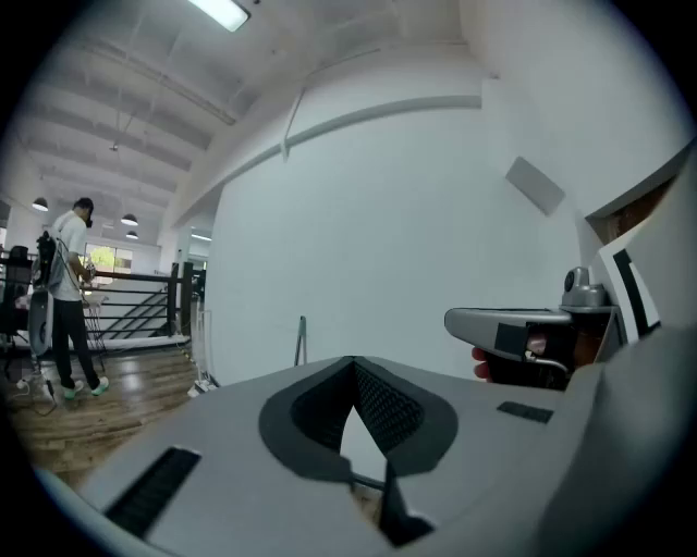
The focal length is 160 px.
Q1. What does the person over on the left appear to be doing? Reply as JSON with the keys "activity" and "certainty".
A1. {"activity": "standing near a railing with a pack on their back, looking down toward their hands", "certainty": "low; what they are handling is unclear"}

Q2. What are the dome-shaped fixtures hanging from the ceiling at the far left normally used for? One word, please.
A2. Lighting

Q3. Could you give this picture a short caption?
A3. Fisheye view of a white-walled loft space

Q4. Tell me the distance from the camera to pixel (x=438, y=364). Measure in cm. Roughly is fine.
A4. 50 cm

Q5. is the spot seen at (x=303, y=339) closer than 43 cm to the camera
A5. No

Q6. From the camera's point of view, how much farther is pixel (x=249, y=189) than pixel (x=289, y=314) (cm)? Roughly is fine.
A6. 28 cm

